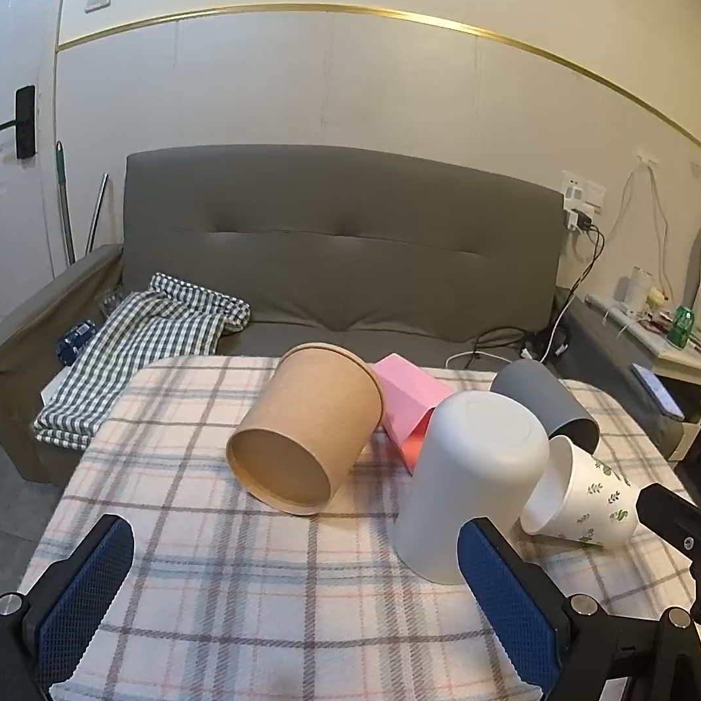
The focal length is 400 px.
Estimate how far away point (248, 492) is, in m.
0.273
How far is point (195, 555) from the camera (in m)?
0.227
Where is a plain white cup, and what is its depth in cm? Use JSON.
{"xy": [484, 453], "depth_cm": 16.9}
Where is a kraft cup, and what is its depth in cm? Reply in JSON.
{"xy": [317, 411], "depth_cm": 23.3}
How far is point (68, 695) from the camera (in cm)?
14.2
